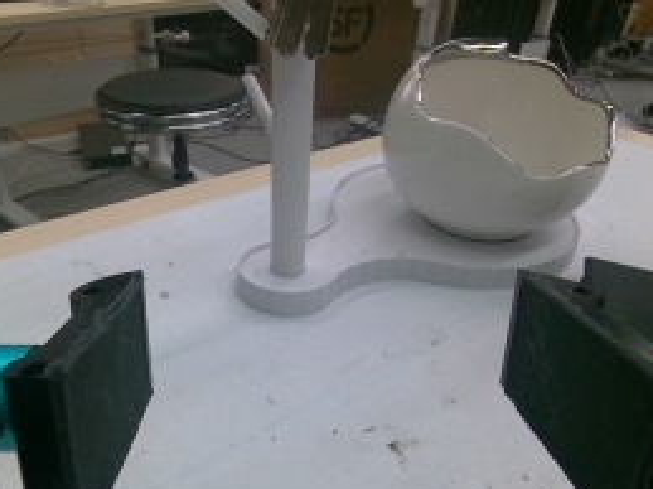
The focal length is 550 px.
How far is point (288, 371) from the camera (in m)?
0.259
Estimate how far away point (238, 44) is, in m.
2.666
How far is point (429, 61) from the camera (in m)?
0.334
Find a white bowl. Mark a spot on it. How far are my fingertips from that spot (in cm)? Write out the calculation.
Where the fingertips would meet: at (330, 333), depth ~ 11.2 cm
White bowl: at (485, 170), depth ~ 29.2 cm
Ahead = object depth - fingertip depth = 29.2 - 11.2 = 18.0 cm
Right of the fingertips ~ 10.0 cm
Down from the fingertips ~ -7.7 cm
Straight-line distance = sqrt(ahead**2 + right**2 + down**2) = sqrt(18.0**2 + 10.0**2 + (-7.7)**2) = 22.0 cm
